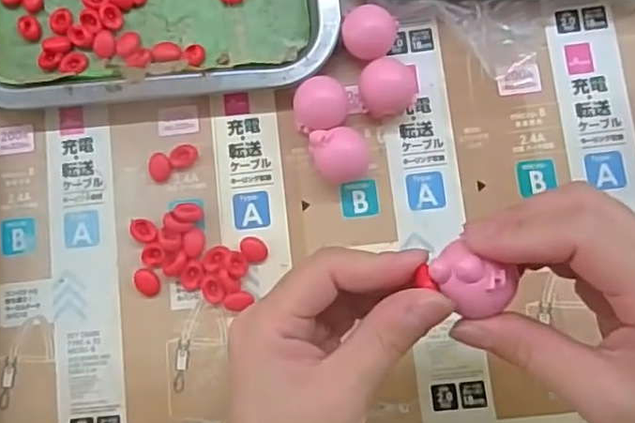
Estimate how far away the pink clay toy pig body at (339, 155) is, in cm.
32.6
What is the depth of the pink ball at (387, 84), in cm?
33.4
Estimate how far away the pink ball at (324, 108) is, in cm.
33.4
